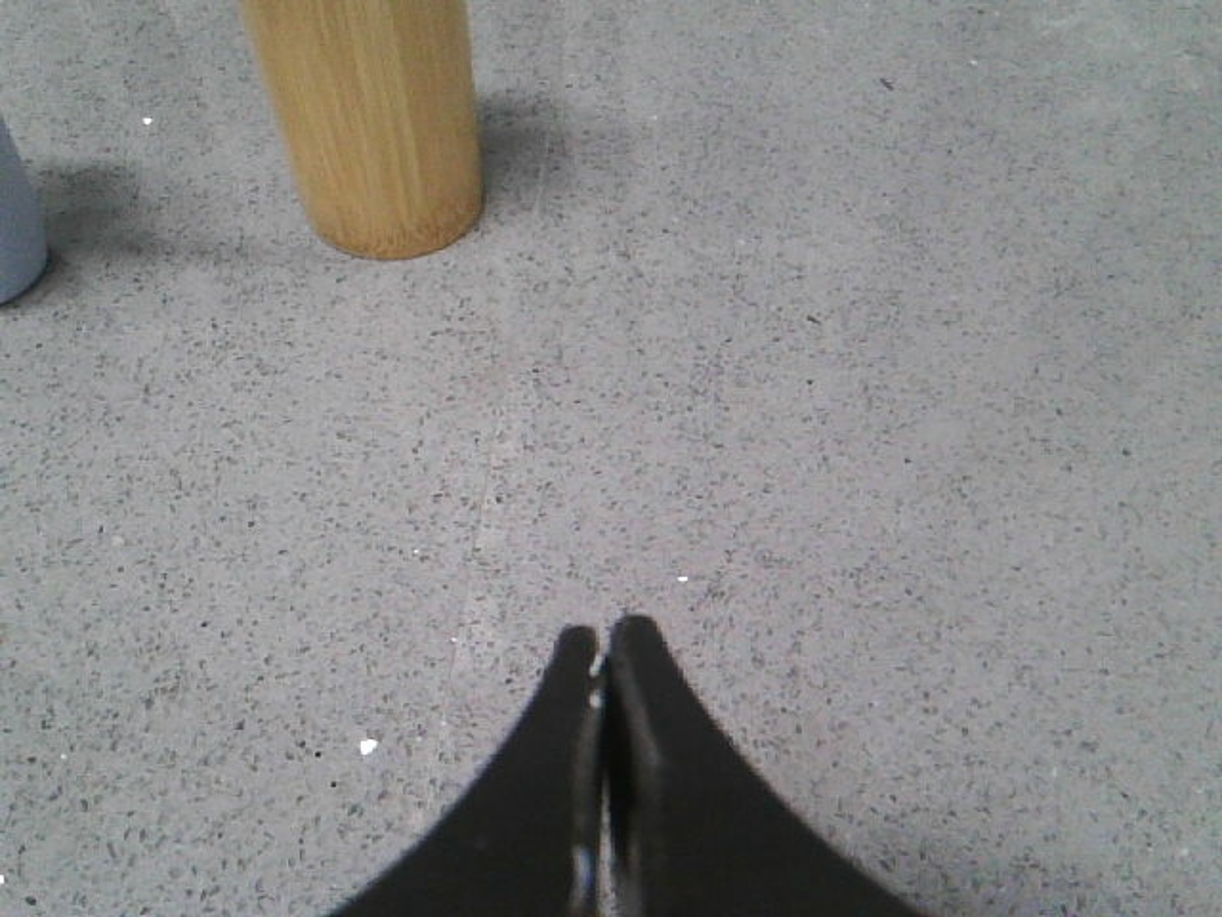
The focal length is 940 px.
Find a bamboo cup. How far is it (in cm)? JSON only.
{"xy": [367, 77], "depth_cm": 32.5}
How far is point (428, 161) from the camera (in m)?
0.370
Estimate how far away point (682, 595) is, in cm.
31.4
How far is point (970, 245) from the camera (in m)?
0.419
